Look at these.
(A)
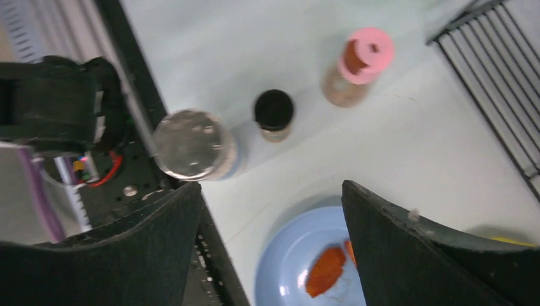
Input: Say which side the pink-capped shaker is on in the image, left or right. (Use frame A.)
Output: right
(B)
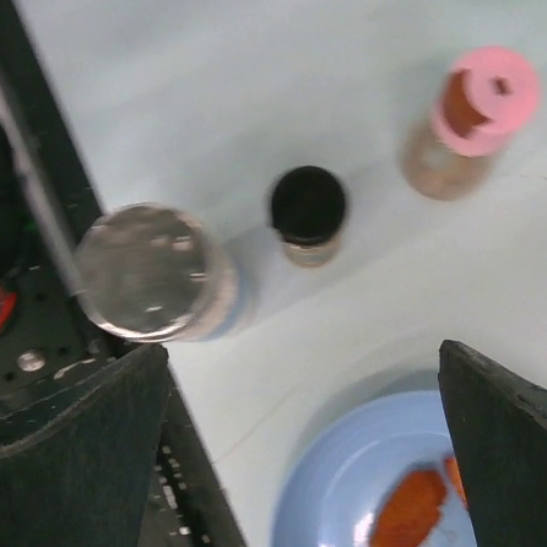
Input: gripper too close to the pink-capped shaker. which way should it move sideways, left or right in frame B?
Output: left
